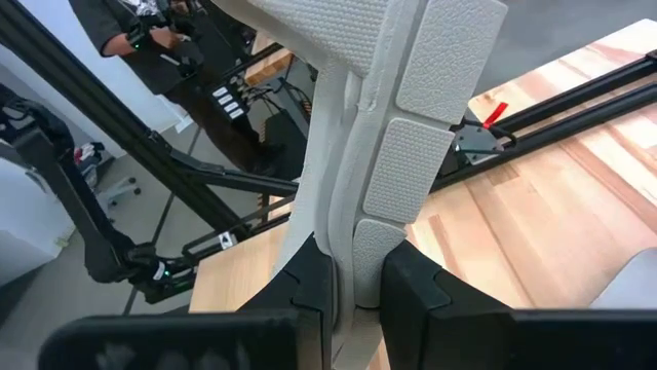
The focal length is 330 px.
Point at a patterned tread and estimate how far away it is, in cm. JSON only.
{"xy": [412, 176], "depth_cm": 8.1}
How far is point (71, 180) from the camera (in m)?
0.55
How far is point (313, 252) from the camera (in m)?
0.09
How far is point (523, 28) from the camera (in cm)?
216.3
